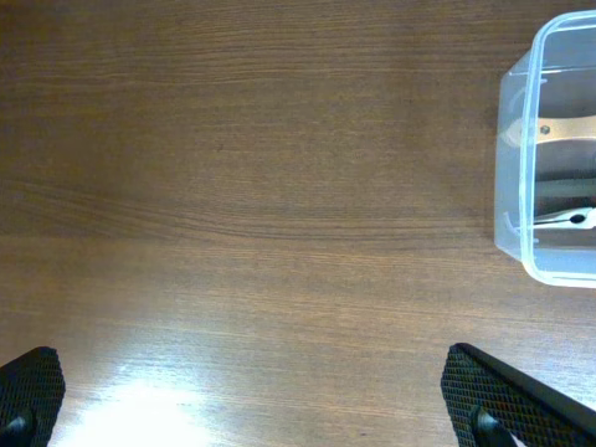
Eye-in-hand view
Q1. I'm teleoperating. How do I nudge the gripper in its own frame to get to the container at pixel <581, 76>?
A1. 28.4 cm to the right / 3.6 cm up / 30.1 cm forward

